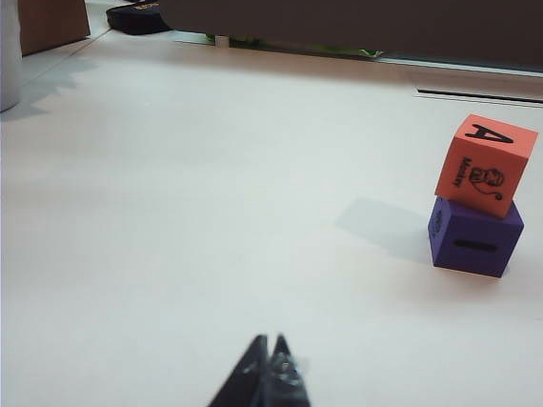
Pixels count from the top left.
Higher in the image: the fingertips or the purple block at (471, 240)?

The purple block at (471, 240) is higher in the image.

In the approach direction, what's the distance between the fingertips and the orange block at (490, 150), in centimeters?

20.0 cm along the approach axis.

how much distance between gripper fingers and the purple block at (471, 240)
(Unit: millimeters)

roughly 252 mm

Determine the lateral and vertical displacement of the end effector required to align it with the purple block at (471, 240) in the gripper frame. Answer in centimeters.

You'd move 12.2 cm right and 11.2 cm down.

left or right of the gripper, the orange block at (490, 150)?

I'd say right.

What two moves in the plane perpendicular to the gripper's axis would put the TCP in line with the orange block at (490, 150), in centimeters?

Shift 12.6 cm right and 4.4 cm down.

